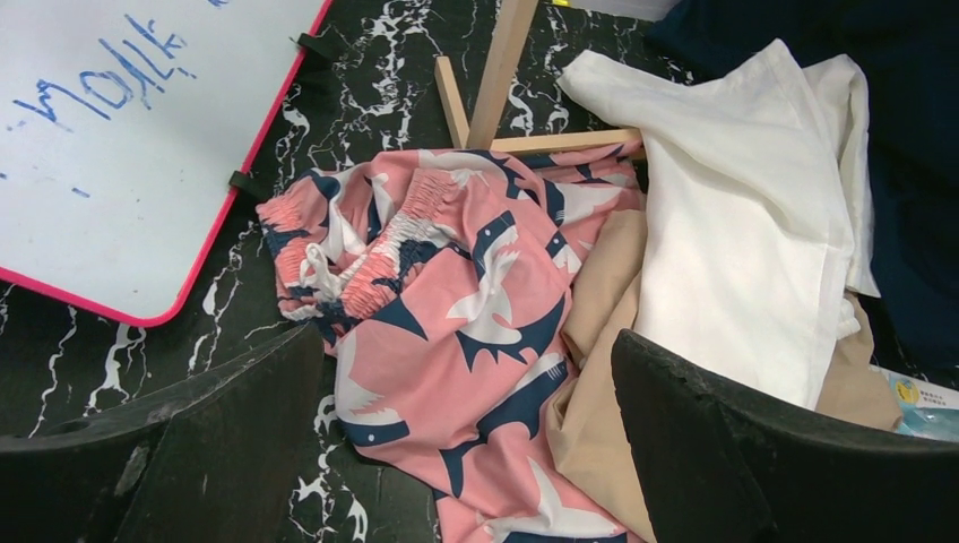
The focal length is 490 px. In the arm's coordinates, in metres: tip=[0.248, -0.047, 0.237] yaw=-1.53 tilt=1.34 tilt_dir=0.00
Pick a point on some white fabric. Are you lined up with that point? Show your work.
White fabric: pixel (750, 226)
Going straight down, the gripper lands at: (417, 431)
Gap right in the picture ≈ 0.259 m
Gap up in the picture ≈ 0.159 m
Picture right, in the arm's axes = (cos(yaw), sin(yaw)) = (cos(-1.53), sin(-1.53)) = (0.041, -0.999)
Picture up, in the arm's axes = (-sin(yaw), cos(yaw)) = (0.999, 0.041)
Move = gap right × picture right + gap up × picture up = 0.259 × (0.041, -0.999) + 0.159 × (0.999, 0.041) = (0.169, -0.252) m
Target = tip + move = (0.248, -0.047) + (0.169, -0.252) = (0.417, -0.299) m
Length of the move = √(0.169² + (-0.252)²) = 0.303 m
Lined up (within 0.02 m)? 0.303 ≥ 0.02, so no
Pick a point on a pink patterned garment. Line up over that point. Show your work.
Pink patterned garment: pixel (431, 243)
Going straight down, the gripper lands at: (417, 431)
Gap right in the picture ≈ 0.002 m
Gap up in the picture ≈ 0.127 m
Picture right, in the arm's axes = (cos(yaw), sin(yaw)) = (cos(-1.53), sin(-1.53)) = (0.041, -0.999)
Picture up, in the arm's axes = (-sin(yaw), cos(yaw)) = (0.999, 0.041)
Move = gap right × picture right + gap up × picture up = 0.002 × (0.041, -0.999) + 0.127 × (0.999, 0.041) = (0.127, 0.003) m
Target = tip + move = (0.248, -0.047) + (0.127, 0.003) = (0.375, -0.044) m
Length of the move = √(0.127² + 0.003²) = 0.127 m
Lined up before the move (within 0.02 m)? 0.127 ≥ 0.02, so no
